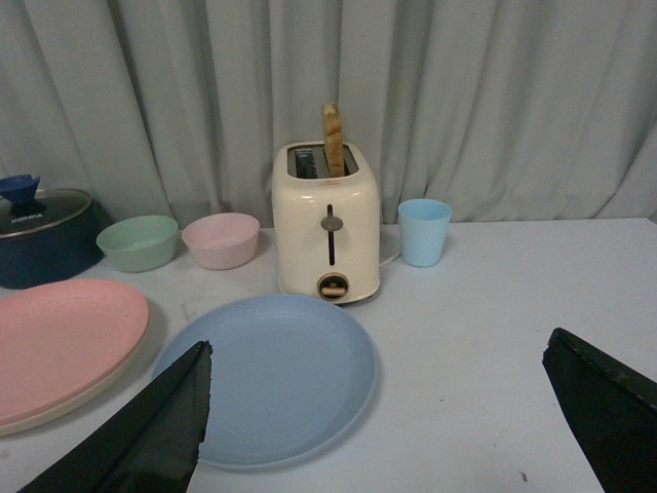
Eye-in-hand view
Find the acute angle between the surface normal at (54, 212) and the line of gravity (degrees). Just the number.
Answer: 5
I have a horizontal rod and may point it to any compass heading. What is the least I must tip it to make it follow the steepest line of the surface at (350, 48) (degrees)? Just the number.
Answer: 87
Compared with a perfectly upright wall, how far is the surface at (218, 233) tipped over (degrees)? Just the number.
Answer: 35
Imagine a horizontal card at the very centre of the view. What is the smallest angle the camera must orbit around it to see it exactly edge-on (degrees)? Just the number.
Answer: 30
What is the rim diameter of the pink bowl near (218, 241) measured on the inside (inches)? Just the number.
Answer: 4.3
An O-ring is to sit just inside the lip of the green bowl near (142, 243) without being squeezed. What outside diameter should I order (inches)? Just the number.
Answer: 4.1
